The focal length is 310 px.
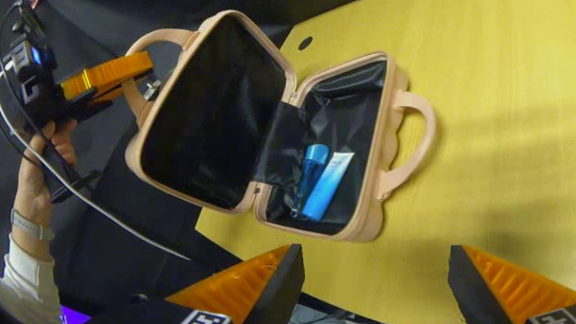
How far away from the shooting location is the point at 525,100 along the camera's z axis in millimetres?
284

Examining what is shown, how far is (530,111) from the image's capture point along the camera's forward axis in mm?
275

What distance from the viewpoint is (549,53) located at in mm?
271

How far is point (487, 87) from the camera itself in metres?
0.336

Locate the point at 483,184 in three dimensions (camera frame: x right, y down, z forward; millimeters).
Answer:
(222, 37, 298)

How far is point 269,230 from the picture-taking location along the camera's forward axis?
22.76 inches

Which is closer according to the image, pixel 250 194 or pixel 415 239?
pixel 415 239

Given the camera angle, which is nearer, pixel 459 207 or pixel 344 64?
pixel 459 207

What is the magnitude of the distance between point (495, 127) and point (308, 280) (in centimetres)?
37.7

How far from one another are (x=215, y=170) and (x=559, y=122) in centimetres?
51.0

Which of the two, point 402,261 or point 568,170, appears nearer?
point 568,170

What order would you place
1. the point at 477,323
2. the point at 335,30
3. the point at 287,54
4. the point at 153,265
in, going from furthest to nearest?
the point at 153,265, the point at 287,54, the point at 335,30, the point at 477,323

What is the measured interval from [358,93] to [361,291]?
37.8cm

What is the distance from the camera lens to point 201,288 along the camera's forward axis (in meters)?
0.115

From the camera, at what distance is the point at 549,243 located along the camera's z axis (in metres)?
0.213

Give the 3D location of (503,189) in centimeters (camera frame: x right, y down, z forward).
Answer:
(23.5, 4.4, 27.5)

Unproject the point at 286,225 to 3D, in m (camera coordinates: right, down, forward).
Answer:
(-0.006, 0.111, 0.459)

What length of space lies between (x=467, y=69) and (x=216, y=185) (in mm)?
458

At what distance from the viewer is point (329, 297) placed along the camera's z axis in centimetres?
41.1

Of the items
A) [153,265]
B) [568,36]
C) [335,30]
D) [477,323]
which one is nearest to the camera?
[477,323]

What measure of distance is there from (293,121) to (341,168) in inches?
5.64

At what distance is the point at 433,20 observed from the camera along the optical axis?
0.456 meters

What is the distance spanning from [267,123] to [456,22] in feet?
1.343
